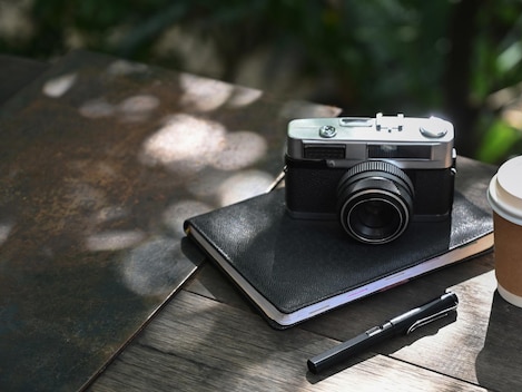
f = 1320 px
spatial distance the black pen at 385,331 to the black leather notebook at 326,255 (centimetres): 9.5
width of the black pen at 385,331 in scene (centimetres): 1.2
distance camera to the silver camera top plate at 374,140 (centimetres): 111.3
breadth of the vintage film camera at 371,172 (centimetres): 14.2
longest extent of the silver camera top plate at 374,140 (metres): 0.138
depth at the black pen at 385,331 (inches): 41.7
